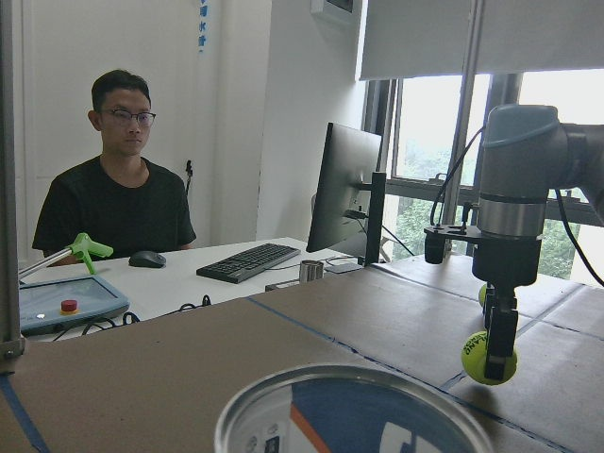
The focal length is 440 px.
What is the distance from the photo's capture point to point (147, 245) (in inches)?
59.07

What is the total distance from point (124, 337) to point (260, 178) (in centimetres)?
193.6

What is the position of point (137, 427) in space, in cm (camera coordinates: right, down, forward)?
(-16.4, 19.8, 43.6)

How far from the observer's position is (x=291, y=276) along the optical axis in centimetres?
135.0

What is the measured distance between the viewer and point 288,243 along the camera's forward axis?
1.791 m

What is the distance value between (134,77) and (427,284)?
1.080 metres

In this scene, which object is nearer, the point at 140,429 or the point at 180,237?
the point at 140,429

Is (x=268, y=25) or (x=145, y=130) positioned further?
(x=268, y=25)

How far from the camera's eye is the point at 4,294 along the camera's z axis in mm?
517

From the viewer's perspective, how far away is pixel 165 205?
1.559m

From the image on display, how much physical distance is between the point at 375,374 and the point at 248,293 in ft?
2.073

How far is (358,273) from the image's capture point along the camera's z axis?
1074 mm

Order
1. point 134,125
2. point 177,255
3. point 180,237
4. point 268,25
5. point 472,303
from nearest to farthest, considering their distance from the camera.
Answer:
point 472,303 < point 134,125 < point 177,255 < point 180,237 < point 268,25

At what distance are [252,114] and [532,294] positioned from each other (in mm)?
1879

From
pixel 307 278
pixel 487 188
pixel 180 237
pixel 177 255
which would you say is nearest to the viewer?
pixel 487 188

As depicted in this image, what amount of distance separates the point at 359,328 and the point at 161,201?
104.2 centimetres

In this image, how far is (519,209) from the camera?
0.472 m

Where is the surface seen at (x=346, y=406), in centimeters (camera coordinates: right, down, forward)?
(5.1, 20.4, 50.6)

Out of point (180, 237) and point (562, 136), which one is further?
point (180, 237)

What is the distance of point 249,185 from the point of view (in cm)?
257.4

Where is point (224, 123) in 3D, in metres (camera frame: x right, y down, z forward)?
(-0.475, -0.643, 2.662)

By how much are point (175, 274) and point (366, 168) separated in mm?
655

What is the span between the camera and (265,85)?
2415 mm
